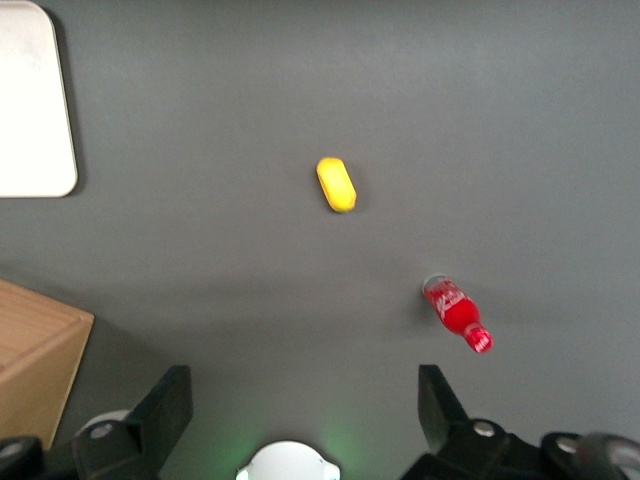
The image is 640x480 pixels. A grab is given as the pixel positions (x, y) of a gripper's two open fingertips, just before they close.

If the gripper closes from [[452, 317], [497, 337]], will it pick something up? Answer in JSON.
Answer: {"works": true}

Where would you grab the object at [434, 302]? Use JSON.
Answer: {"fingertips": [[445, 339], [500, 333]]}

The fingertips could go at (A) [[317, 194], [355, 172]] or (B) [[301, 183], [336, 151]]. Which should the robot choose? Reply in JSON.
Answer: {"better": "A", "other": "slips"}

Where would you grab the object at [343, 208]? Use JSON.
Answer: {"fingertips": [[317, 191], [356, 176]]}

